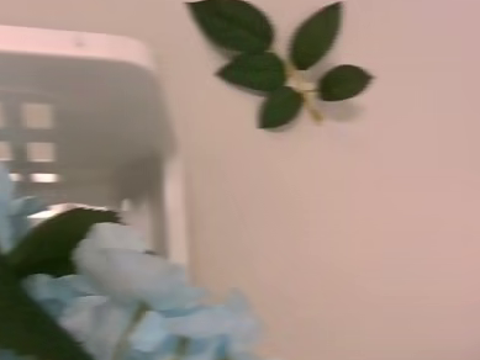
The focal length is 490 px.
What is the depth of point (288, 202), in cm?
37.1
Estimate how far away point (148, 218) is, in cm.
33.0
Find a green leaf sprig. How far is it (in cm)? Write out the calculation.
Location: (251, 35)
Opposite edges: (220, 76), (341, 28)
Span in the image = √((341 - 220)² + (76 - 28)²) = 130 px
Physical span ≈ 10.5 cm
Depth = focal length × physical span / span in the image = 490 × 10.5 / 130 = 39.6 cm
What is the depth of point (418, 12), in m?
0.453
